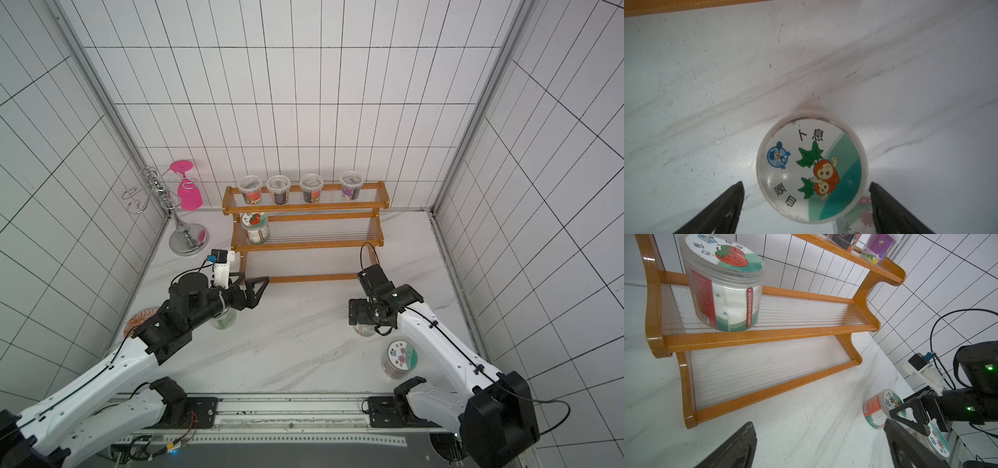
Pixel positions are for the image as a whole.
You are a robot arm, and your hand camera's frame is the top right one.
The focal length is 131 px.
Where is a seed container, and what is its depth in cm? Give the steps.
Pixel: (812, 167)
Opposite edges: (785, 117), (836, 217)
Apparent size = sqrt((836 - 785)**2 + (217 - 117)**2) = 112 px
Real size ~ 8.0 cm
Distance = focal length * real size / apparent size = 131 * 8.0 / 112 = 9.4 cm
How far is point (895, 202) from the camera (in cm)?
7.4
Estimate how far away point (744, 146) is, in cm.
18.9
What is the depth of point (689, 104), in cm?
18.6
